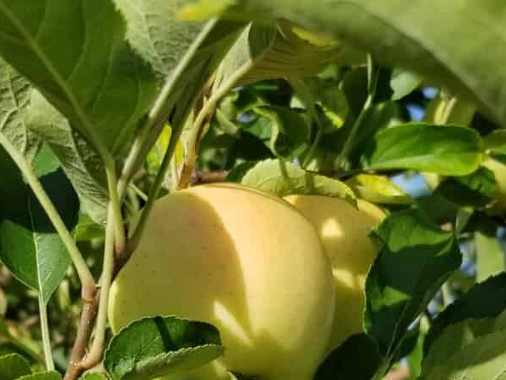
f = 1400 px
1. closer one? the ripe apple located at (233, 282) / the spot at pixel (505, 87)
spot at pixel (505, 87)
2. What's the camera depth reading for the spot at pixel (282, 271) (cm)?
47.6
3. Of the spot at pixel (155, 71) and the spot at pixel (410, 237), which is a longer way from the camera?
spot at pixel (410, 237)
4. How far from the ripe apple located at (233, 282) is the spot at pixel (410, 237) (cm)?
9.9
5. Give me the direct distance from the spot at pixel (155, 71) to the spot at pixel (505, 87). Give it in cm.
13.4
